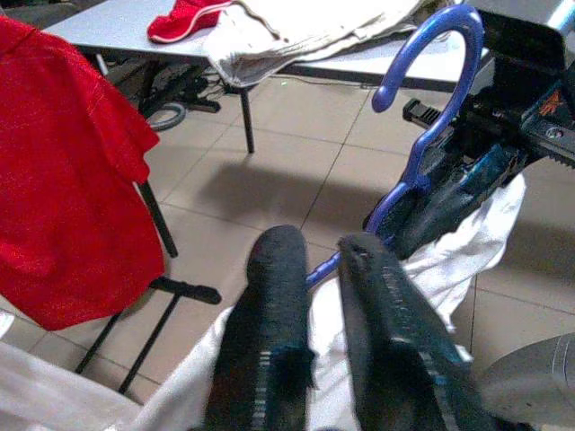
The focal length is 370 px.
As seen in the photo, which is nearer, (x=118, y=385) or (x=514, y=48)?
(x=514, y=48)

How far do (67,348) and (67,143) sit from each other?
2.224 feet

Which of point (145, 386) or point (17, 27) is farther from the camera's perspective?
point (145, 386)

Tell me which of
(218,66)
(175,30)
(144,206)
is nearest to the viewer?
(218,66)

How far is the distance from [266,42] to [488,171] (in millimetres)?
410

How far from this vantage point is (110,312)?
0.923 metres

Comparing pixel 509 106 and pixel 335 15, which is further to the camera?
pixel 335 15

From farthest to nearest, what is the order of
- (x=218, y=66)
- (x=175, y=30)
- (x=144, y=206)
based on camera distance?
(x=144, y=206) → (x=175, y=30) → (x=218, y=66)

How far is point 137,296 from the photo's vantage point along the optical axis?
0.950 m

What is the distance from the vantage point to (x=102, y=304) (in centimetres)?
88.9

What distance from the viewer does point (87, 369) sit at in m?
0.953

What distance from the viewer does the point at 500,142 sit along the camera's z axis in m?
0.160

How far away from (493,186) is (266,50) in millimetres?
390

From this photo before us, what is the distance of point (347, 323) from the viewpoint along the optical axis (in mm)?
80

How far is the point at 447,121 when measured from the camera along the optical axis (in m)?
0.133

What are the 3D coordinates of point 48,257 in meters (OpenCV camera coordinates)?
(-0.480, 0.075, 0.713)

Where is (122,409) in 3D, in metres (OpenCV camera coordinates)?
(-0.363, 0.411, 0.781)

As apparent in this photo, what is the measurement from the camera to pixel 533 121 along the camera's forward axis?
0.505ft

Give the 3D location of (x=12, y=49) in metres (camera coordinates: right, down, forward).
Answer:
(-0.385, -0.235, 0.497)

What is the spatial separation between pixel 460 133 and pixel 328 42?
0.395 metres

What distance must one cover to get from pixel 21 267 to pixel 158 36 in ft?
1.651

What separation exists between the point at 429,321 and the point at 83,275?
2.874ft

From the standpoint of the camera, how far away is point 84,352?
987 millimetres
